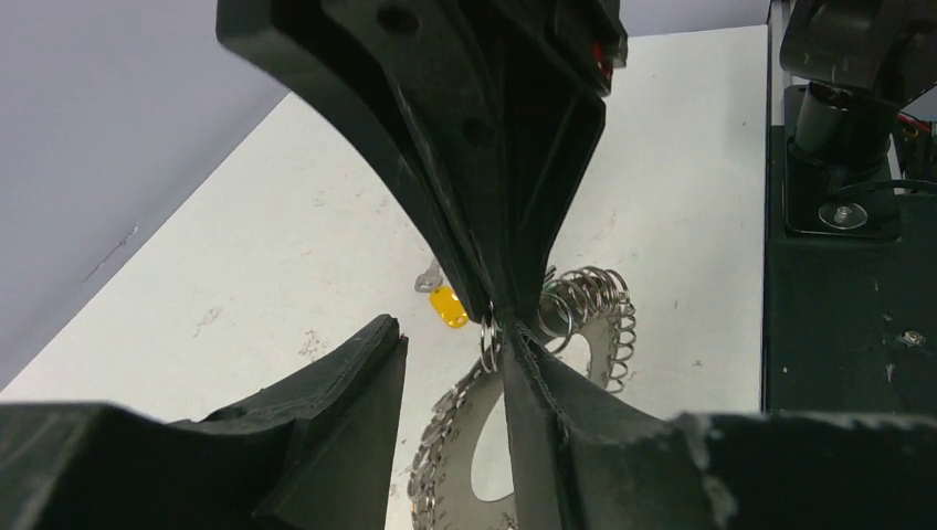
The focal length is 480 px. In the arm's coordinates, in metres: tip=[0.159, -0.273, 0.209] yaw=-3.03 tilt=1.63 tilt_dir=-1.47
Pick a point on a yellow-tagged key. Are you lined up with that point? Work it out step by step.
Yellow-tagged key: pixel (443, 306)
Spot straight below the gripper: (473, 373)
Offset right in the picture ≈ -0.070 m
Offset up in the picture ≈ 0.170 m
Picture right, in the arm's axes = (cos(yaw), sin(yaw)) = (cos(-3.03), sin(-3.03)) = (-0.994, -0.111)
Picture up, in the arm's axes = (-sin(yaw), cos(yaw)) = (0.111, -0.994)
Move = offset right * picture right + offset up * picture up = -0.070 * (-0.994, -0.111) + 0.170 * (0.111, -0.994) = (0.088, -0.161) m
Target = tip + move = (0.159, -0.273) + (0.088, -0.161) = (0.247, -0.434) m
Distance to move = sqrt(0.088^2 + (-0.161)^2) = 0.183 m
Lined up (within 0.02 m)? 0.183 >= 0.02, so no
